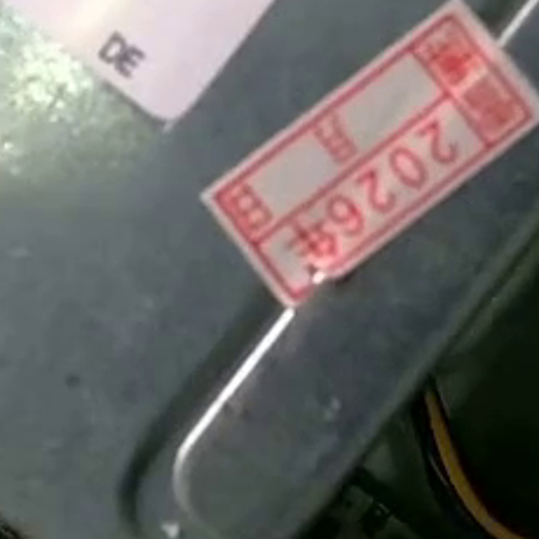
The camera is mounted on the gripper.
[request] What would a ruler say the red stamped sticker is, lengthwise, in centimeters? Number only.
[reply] 1.5
